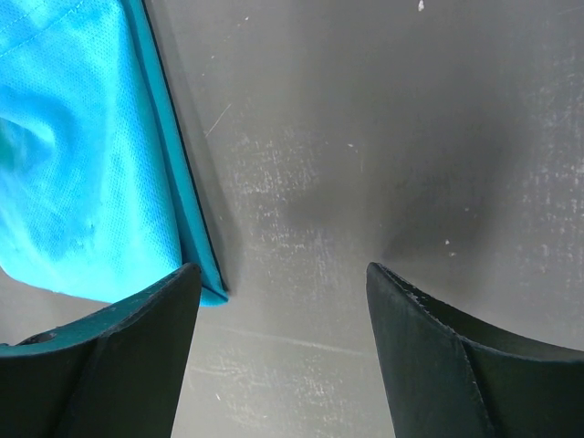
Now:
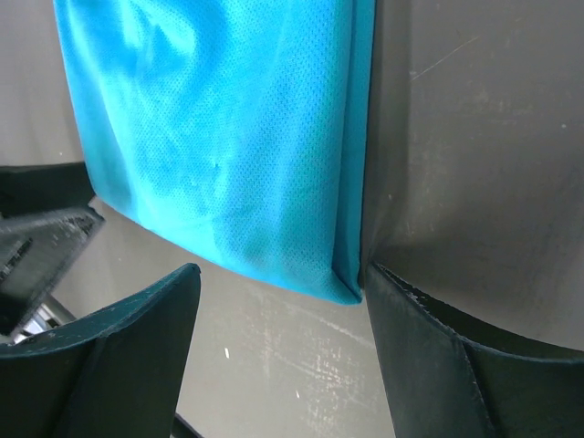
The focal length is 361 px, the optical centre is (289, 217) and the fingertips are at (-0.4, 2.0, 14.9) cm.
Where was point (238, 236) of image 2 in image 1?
[122, 274]
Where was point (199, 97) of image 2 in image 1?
[69, 176]
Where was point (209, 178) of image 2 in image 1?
[89, 236]
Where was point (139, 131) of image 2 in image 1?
[27, 213]
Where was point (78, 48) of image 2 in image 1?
out of view
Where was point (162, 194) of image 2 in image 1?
[58, 259]
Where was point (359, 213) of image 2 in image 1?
[204, 235]
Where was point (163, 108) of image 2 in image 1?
[42, 190]
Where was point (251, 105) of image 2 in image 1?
[105, 174]
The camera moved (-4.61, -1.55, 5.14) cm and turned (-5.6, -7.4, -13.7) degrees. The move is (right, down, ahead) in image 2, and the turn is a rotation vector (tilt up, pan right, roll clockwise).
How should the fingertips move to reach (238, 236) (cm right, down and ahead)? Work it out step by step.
In image 1: (122, 274)
Lens distortion: small
With the camera's turn undone = (122, 274) rotated by (5.6, 7.4, 13.7) degrees = (172, 203)
Parallax in x = 172 - 238 = -66 px
Pixels from centre = 172 - 289 = -117 px
Depth = (focal length * move right - pixels from centre * move ahead) / parallax = (361 * (-4.61) - (-117) * 5.14) / (-66) = (-1664.21 - (-601.38)) / (-66) = -1062.83 / (-66) = 16.1 cm
Right of the camera = (x - centre x) * depth / focal length = (238 - 289) * 16.1 / 361 = -2.3 cm
Down from the camera = (y - centre y) * depth / focal length = (236 - 217) * 16.1 / 361 = 0.8 cm
Offset = (right, down, depth) - fingertips = (-2.3, 0.8, 16.1) - (-0.4, 2.0, 14.9) = (-1.9, -1.2, 1.2) cm
Between the fingers? no
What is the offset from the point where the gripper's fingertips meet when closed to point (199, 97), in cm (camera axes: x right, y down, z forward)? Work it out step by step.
In image 1: (69, 176)
Lens distortion: small
With the camera's turn undone = (69, 176) rotated by (5.6, 7.4, 13.7) degrees = (143, 100)
Parallax in x = 143 - 199 = -56 px
Pixels from centre = 143 - 289 = -146 px
Depth = (focal length * move right - pixels from centre * move ahead) / parallax = (361 * (-4.61) - (-146) * 5.14) / (-56) = (-1664.21 - (-750.44)) / (-56) = -913.77 / (-56) = 16.3 cm
Right of the camera = (x - centre x) * depth / focal length = (199 - 289) * 16.3 / 361 = -4.1 cm
Down from the camera = (y - centre y) * depth / focal length = (97 - 217) * 16.3 / 361 = -5.4 cm
Offset = (right, down, depth) - fingertips = (-4.1, -5.4, 16.3) - (-0.4, 2.0, 14.9) = (-3.7, -7.4, 1.4) cm
Between the fingers? no
